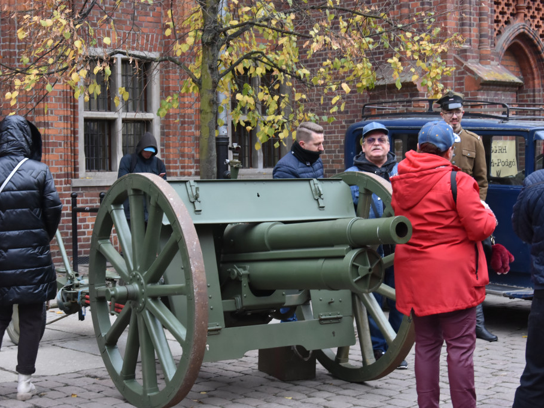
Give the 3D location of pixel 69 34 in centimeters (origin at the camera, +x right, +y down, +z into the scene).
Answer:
(-172, -144, 738)

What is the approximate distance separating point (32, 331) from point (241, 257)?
54.3 inches

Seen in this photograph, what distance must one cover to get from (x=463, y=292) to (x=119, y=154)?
876 cm

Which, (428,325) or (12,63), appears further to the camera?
(12,63)

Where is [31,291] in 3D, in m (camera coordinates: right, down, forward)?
(-1.45, 0.53, 5.24)

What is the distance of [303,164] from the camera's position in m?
6.68

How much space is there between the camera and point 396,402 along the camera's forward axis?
5269mm

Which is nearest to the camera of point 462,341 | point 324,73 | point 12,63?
point 462,341

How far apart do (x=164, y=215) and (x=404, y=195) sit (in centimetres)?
142

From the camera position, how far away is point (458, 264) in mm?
4349

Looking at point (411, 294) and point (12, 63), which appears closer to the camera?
point (411, 294)

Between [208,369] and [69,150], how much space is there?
20.5 ft

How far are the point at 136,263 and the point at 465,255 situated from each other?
1.92m

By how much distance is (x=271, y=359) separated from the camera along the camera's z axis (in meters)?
5.92

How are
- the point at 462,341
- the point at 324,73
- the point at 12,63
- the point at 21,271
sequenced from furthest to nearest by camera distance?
the point at 12,63 > the point at 324,73 > the point at 21,271 > the point at 462,341

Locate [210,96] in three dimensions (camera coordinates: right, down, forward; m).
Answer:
(-0.57, -1.01, 8.10)

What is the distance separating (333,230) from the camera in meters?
4.51

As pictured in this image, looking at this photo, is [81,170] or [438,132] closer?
[438,132]

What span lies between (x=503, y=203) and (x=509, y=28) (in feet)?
24.7

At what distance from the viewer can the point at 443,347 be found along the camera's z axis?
688 cm

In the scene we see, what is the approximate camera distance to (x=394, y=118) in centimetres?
937

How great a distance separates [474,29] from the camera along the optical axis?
44.0ft

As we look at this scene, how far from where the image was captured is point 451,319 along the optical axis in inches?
173
